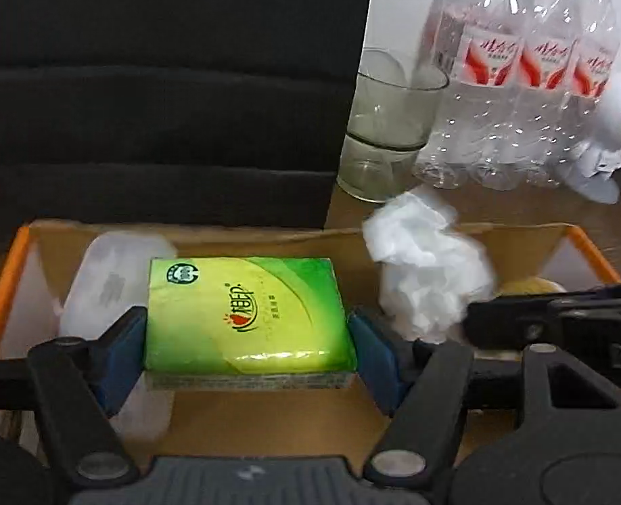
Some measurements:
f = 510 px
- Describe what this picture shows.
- A black gripper holds a green and yellow pack above an open cardboard box containing a crumpled white tissue and other items, with a drinking glass and clear plastic bottles behind it.
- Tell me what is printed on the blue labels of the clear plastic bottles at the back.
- The labels on those bottles are red and white, not blue.
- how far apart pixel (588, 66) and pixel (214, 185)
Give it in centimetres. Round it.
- 34 cm
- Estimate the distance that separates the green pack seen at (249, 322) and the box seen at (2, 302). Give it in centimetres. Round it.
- 12 cm
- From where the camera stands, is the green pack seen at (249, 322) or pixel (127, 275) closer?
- the green pack seen at (249, 322)
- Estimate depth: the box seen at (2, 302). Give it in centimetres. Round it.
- 18 cm
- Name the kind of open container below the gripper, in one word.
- Box
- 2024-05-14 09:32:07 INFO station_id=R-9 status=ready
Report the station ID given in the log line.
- The station ID is R-9.
